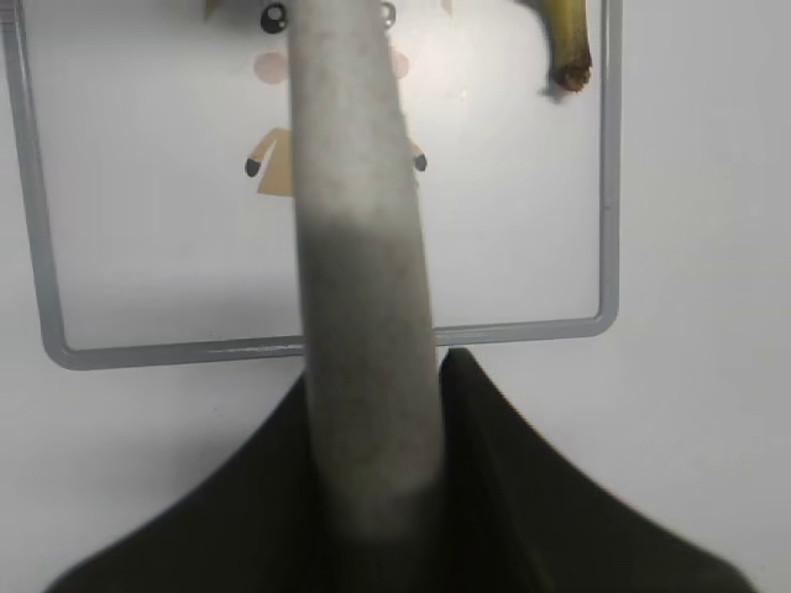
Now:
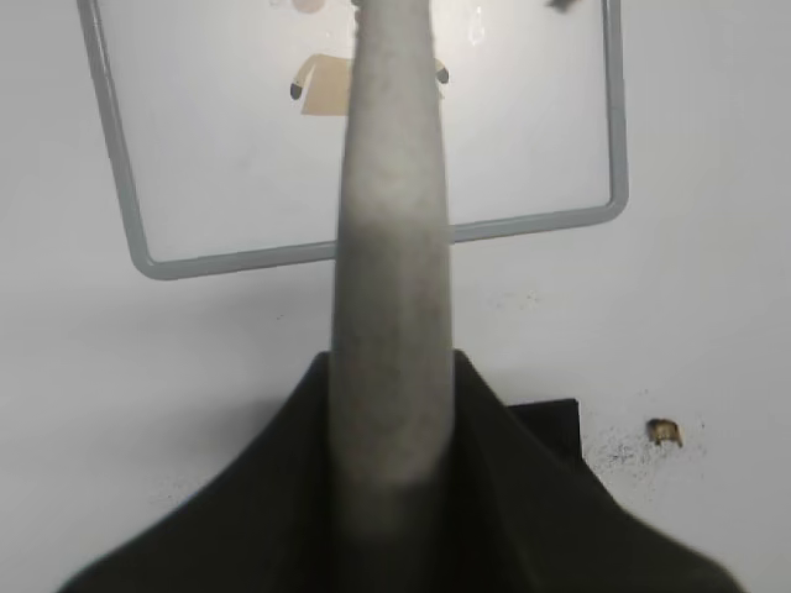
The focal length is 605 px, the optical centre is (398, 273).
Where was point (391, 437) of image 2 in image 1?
moved
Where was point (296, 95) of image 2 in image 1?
[252, 172]
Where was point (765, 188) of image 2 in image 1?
[767, 304]
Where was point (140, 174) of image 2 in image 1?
[62, 250]
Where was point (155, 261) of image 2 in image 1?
[72, 349]
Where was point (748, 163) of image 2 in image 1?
[750, 276]
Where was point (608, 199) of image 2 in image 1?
[596, 311]
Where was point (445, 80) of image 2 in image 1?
[423, 167]
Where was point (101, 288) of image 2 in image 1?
[8, 376]
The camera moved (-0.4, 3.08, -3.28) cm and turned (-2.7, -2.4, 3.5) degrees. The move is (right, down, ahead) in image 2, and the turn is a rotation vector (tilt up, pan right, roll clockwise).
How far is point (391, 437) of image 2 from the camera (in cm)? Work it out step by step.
Match in image 1: it moved, so can't triangulate
Depth: about 8.8 cm
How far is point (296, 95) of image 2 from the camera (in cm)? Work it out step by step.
Match in image 1: (252, 172)
Lens distortion: small
Corrected for the turn = (252, 172) rotated by (2.7, 2.4, -3.5) degrees = (271, 152)
Disparity in y = 152 - 95 = 57 px
Pixels from centre = 152 - 273 = -121 px
Depth = (focal length * move down - pixels from centre * move ahead) / disparity = (605 * 3.08 - (-121) * (-3.28)) / 57 = (1863.4 - 396.88) / 57 = 1466.52 / 57 = 25.7 cm
